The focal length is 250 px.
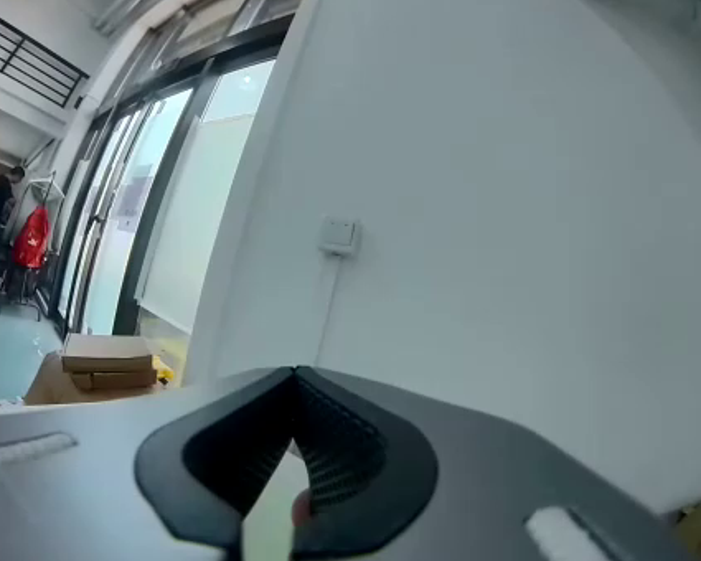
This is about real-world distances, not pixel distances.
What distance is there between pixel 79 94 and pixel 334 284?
16.083ft

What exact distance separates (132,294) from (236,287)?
1.118 m

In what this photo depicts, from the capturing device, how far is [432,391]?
50.4 cm

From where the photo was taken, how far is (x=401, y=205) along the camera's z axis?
56.1 cm

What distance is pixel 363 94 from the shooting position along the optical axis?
608mm

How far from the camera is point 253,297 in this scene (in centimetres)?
62.2

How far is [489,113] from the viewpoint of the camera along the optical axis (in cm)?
52.4

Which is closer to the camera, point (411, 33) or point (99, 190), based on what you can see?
point (411, 33)

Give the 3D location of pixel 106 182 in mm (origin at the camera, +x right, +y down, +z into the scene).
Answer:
(-2115, -814, 1417)

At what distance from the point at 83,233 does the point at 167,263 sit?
1420 millimetres

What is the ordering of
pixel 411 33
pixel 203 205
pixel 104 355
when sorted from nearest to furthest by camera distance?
1. pixel 104 355
2. pixel 411 33
3. pixel 203 205

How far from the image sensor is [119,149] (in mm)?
1439

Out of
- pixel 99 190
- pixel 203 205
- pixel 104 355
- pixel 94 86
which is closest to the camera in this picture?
pixel 104 355

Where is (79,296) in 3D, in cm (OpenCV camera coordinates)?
(-219.1, 22.8, 133.4)

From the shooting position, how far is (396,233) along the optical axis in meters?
0.558

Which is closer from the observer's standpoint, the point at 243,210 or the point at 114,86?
the point at 243,210

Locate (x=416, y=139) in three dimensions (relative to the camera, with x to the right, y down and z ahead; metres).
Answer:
(0.176, -0.341, 0.564)

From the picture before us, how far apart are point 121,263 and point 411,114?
6.155 ft

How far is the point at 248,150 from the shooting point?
661 mm

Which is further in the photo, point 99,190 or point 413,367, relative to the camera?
point 99,190

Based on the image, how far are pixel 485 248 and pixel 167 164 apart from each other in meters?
1.722

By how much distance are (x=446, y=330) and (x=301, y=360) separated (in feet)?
1.060

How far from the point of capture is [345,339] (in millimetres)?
559
